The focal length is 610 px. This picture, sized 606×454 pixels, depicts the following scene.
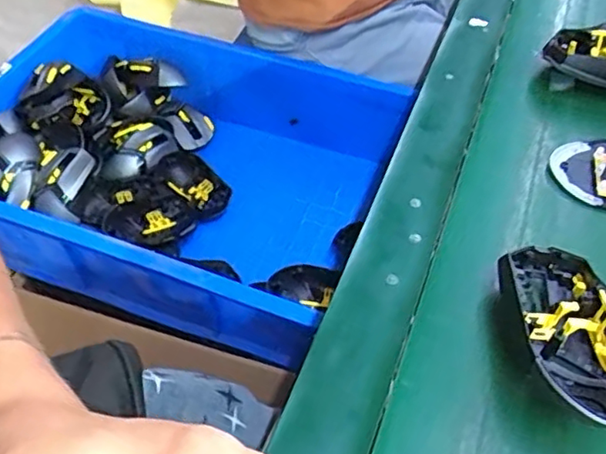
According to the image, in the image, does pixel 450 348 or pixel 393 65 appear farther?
pixel 393 65

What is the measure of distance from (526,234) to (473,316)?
0.08 metres

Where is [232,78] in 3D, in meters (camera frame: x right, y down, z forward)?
(-0.108, -0.228, 0.934)

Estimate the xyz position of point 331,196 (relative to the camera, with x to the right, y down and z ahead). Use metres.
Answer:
(0.042, -0.045, 0.883)

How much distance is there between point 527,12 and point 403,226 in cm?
32.1

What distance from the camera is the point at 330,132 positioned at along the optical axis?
36.22 inches

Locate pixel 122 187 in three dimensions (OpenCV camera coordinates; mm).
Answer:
(-249, -55, 846)

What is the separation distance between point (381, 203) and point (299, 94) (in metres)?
0.52

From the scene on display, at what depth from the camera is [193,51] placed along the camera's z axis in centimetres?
93.1

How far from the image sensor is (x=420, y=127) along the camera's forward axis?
47.0 centimetres

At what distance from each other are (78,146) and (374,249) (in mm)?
570

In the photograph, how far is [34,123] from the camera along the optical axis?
0.81 meters

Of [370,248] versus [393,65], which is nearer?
[370,248]

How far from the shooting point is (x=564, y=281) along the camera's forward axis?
36.5 centimetres

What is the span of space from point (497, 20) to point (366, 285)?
1.136 feet

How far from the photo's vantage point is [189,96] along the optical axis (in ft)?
3.19

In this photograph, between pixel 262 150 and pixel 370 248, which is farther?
pixel 262 150

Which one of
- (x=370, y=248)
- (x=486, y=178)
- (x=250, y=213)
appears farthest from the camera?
(x=250, y=213)

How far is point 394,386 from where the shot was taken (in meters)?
0.34

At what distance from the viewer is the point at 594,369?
32.7 cm

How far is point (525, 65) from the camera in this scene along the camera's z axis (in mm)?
532

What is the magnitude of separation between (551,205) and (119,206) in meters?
0.57

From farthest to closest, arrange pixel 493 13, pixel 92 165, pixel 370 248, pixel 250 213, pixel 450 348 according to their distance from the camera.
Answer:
pixel 250 213, pixel 92 165, pixel 493 13, pixel 370 248, pixel 450 348
